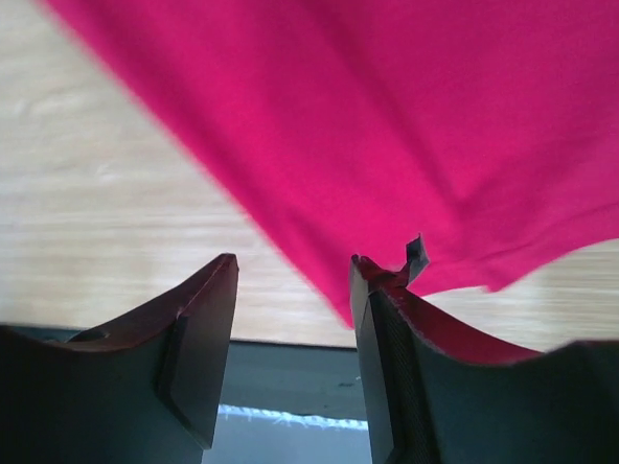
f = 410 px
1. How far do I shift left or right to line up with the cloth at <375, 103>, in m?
right by 0.037 m
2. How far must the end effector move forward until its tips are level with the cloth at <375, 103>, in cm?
~7.5 cm
